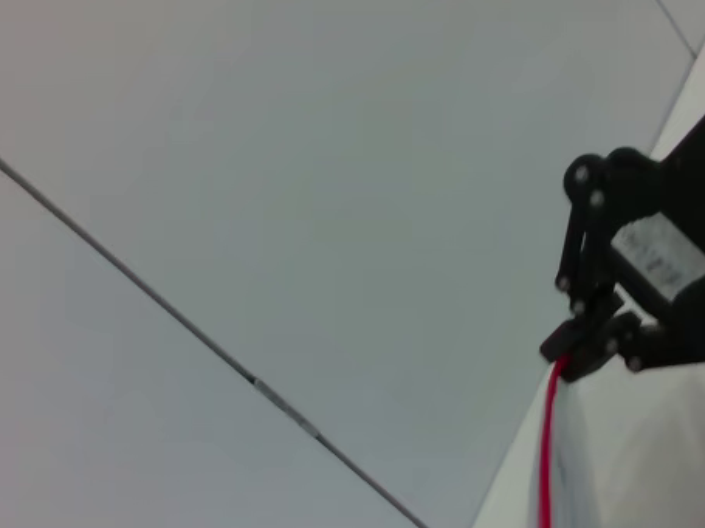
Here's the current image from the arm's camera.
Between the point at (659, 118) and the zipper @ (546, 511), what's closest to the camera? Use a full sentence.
In the comparison between the point at (659, 118) and the zipper @ (546, 511), the closer to the camera is the zipper @ (546, 511).
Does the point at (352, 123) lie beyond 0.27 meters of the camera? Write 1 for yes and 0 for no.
1
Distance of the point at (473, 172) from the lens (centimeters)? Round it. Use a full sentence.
The camera sees the point at (473, 172) at a depth of 53 centimeters.
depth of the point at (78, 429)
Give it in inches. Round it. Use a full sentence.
The point at (78, 429) has a depth from the camera of 15 inches.
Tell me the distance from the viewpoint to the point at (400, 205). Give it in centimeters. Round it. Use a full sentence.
The camera sees the point at (400, 205) at a depth of 49 centimeters.
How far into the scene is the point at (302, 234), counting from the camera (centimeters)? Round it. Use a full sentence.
Seen from the camera, the point at (302, 234) lies at a depth of 45 centimeters.
